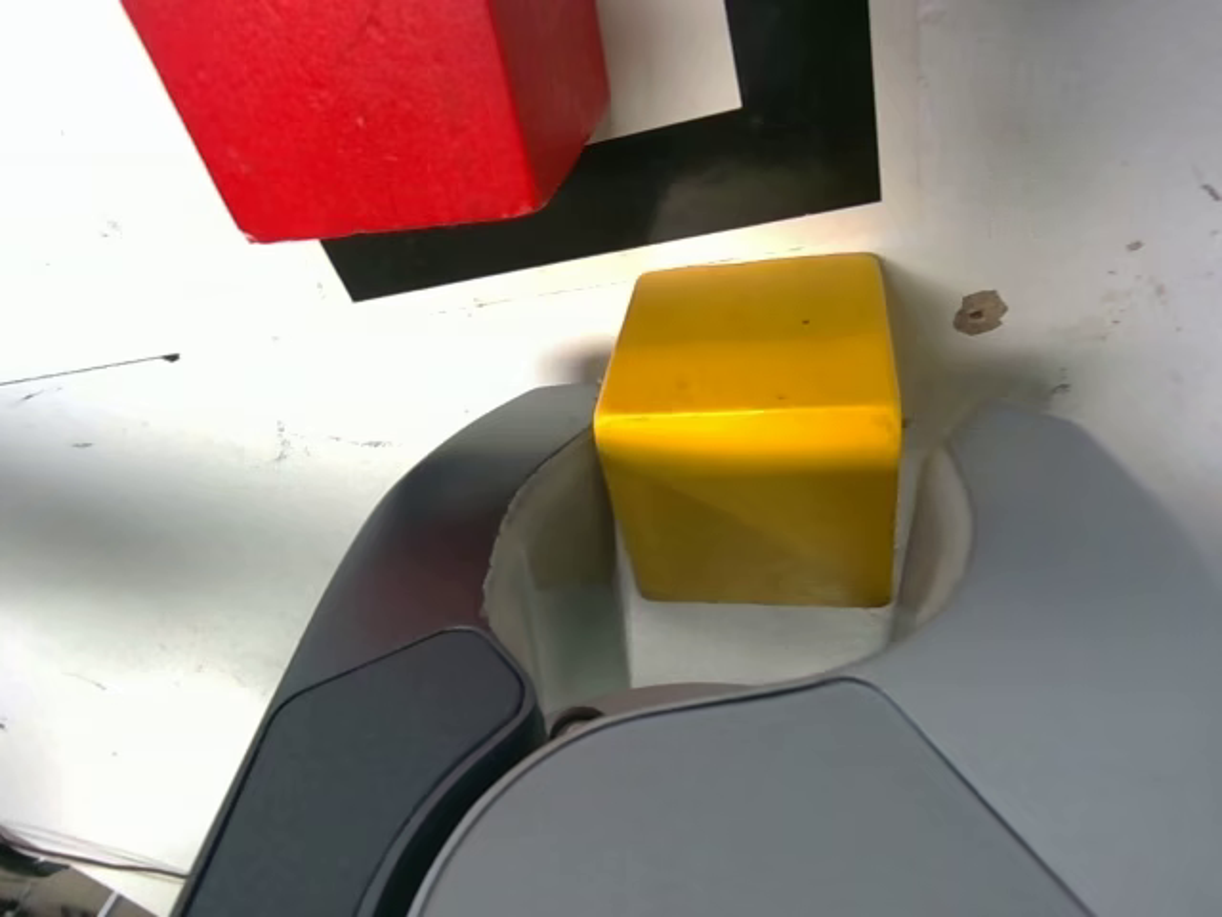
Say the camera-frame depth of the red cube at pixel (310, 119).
7.9 centimeters.
